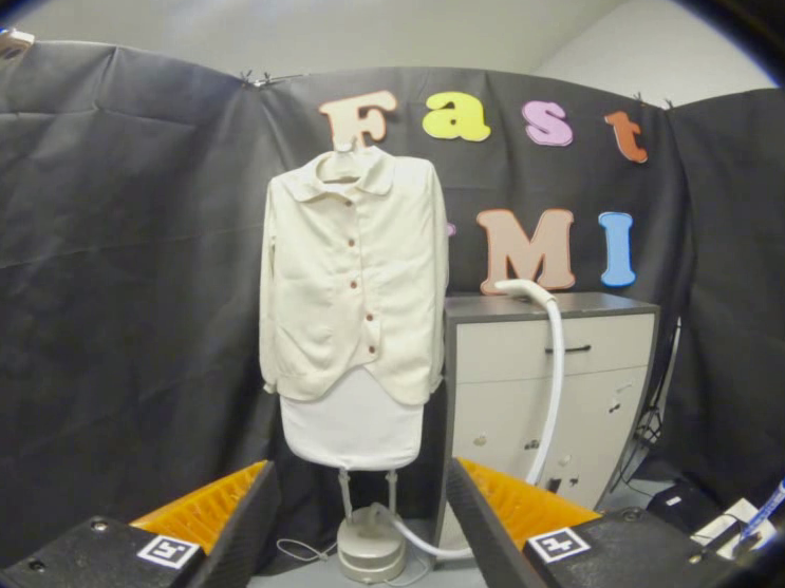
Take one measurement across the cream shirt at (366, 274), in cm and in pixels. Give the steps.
Physical size ≈ 42.0 cm
Opposite edges: (261, 270), (447, 278)
Size in the image = √((447 - 261)² + (278 - 270)²) = 186 px
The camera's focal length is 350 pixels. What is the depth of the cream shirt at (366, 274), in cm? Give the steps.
Distance from the camera = focal length × physical size / size in the image = 350 × 42.0 / 186 = 79.0 cm
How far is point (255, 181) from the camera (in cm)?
94.6
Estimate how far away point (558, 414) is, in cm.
69.6
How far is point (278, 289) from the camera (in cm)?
75.9
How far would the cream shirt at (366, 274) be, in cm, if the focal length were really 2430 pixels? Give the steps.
Distance from the camera = focal length × physical size / size in the image = 2430 × 42.0 / 186 = 548.7 cm
